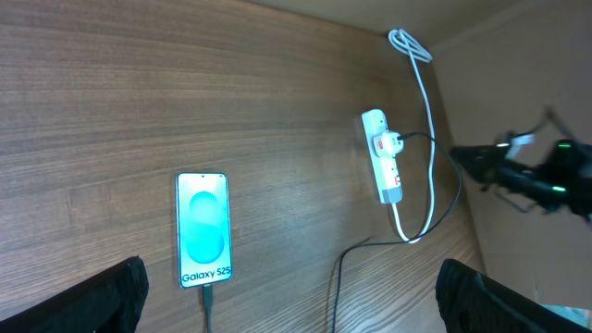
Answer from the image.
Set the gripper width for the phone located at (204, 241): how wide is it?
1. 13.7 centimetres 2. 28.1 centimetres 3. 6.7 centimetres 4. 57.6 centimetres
3.

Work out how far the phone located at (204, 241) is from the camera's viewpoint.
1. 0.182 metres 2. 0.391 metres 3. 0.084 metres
2.

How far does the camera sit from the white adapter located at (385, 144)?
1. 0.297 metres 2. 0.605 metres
2.

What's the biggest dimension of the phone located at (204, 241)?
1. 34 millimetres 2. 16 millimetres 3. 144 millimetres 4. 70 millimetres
3.

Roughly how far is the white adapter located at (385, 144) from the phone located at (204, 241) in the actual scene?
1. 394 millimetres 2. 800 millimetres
1.

